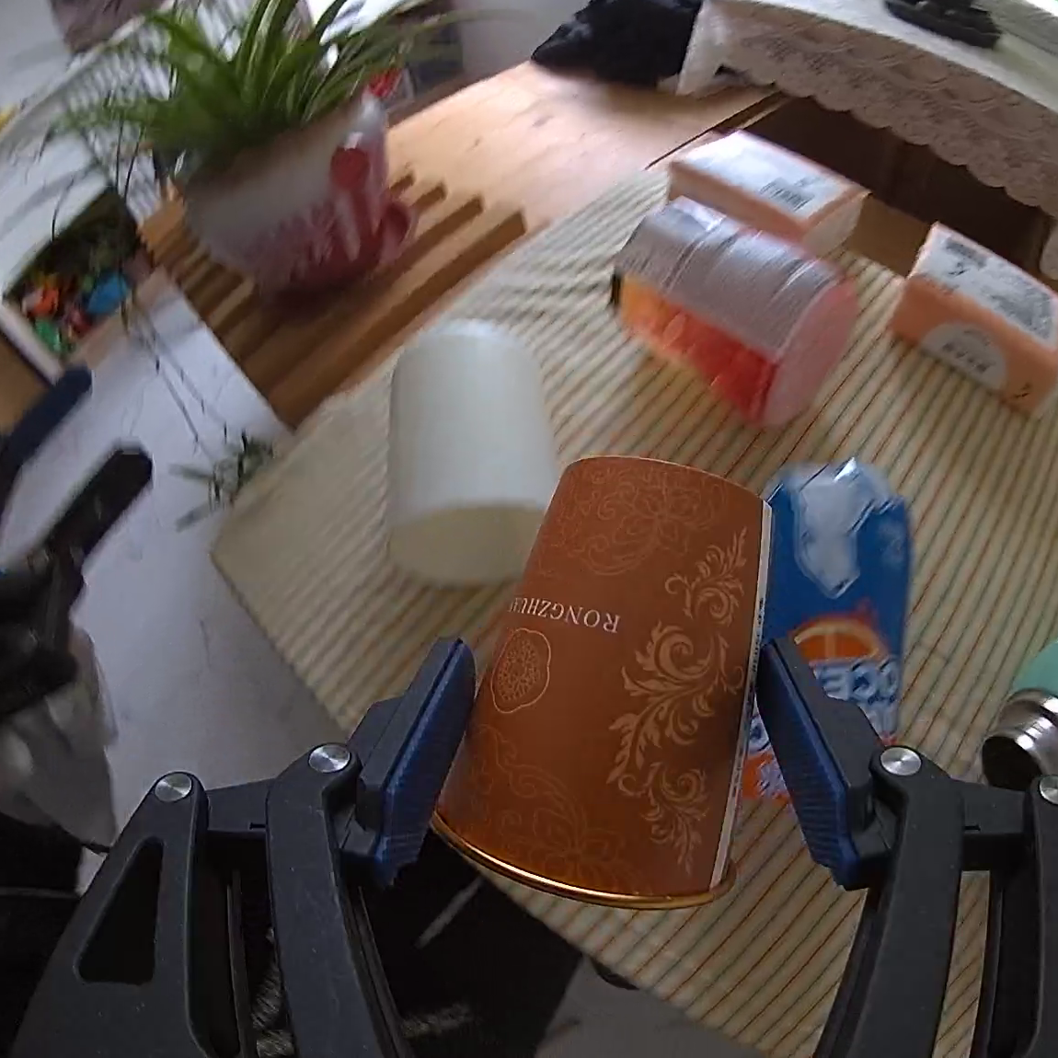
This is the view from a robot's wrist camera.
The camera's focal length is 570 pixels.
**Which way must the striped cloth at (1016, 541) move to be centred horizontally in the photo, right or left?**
left

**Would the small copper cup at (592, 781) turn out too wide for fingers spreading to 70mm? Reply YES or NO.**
NO

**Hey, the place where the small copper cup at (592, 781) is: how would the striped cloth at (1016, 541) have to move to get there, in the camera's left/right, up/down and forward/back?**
left: 215mm, down: 28mm, back: 152mm

